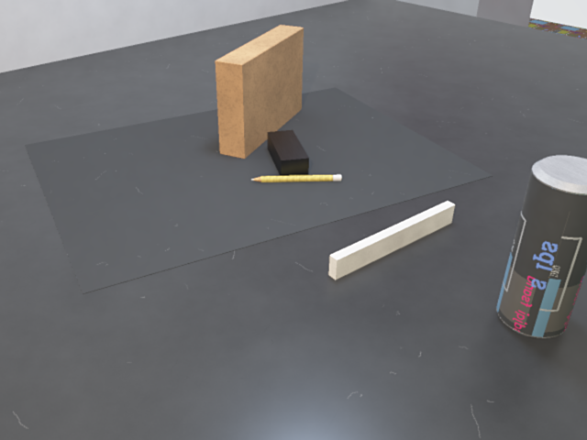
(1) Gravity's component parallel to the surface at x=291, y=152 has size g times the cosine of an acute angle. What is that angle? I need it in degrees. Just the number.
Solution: 90
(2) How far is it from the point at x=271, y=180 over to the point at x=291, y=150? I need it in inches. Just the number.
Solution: 1.9
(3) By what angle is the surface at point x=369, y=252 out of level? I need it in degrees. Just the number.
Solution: 90
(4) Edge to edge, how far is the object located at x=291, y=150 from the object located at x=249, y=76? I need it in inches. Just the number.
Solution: 0.5
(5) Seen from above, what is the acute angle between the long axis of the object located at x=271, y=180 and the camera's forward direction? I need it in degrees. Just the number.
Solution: 85
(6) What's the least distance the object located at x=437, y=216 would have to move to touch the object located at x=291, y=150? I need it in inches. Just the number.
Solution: 6.1
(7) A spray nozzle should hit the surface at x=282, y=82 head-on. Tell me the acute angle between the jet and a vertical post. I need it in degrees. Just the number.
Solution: 90
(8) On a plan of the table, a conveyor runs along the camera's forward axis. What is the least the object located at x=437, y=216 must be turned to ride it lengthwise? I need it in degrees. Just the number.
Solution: 51
